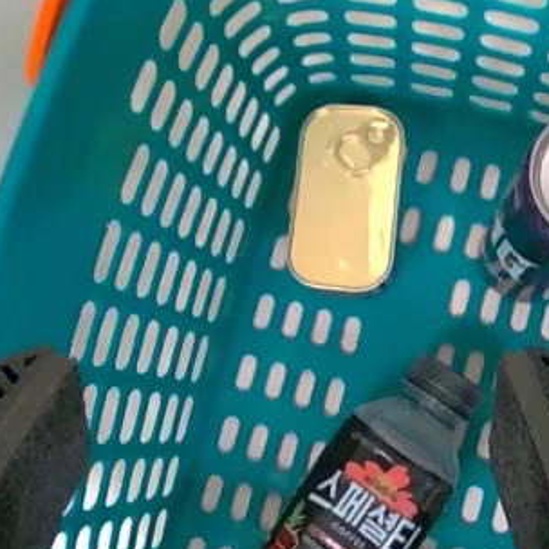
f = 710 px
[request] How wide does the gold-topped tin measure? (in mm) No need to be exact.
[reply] 55
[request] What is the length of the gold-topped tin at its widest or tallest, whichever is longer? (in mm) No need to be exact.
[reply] 100
